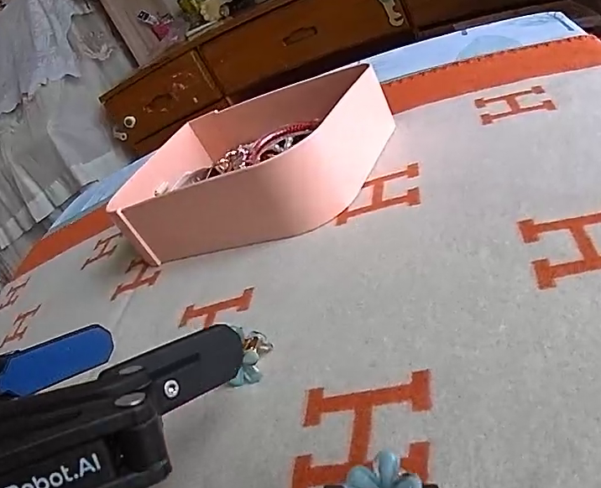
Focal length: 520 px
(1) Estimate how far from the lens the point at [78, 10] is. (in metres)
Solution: 1.393 metres.
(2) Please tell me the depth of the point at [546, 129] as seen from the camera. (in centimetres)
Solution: 25.2 centimetres.
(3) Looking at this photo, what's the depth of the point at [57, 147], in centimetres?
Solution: 136.7 centimetres.
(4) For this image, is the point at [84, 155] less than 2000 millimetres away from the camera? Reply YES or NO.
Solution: YES.
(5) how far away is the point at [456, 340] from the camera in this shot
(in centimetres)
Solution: 16.6 centimetres.
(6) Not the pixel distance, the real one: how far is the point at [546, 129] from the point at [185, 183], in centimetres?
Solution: 24.3 centimetres.
